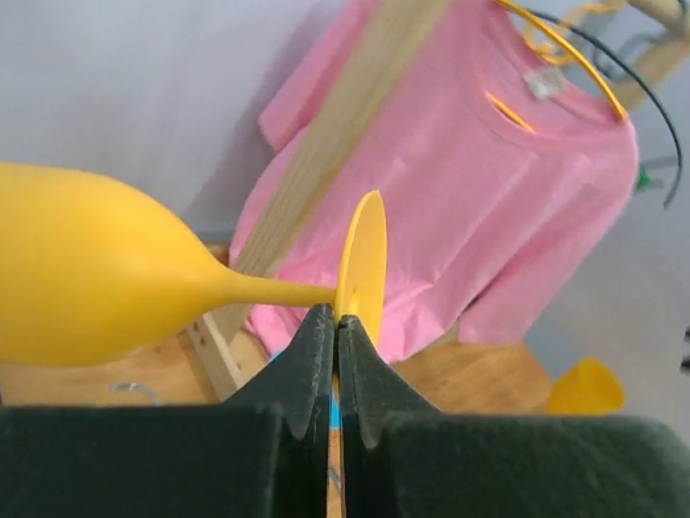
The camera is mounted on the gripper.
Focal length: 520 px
I want to know how far pixel 522,74 is from the camera. Use mm. Tell me briefly.
559 millimeters from the camera.
need distance pixel 9,247 to pixel 231,127
Use mm. Tell me briefly.
approx 540 millimeters
Does pixel 407,195 or pixel 223,410 sit farther from the camera? Tell me briefly.
Looks like pixel 407,195.
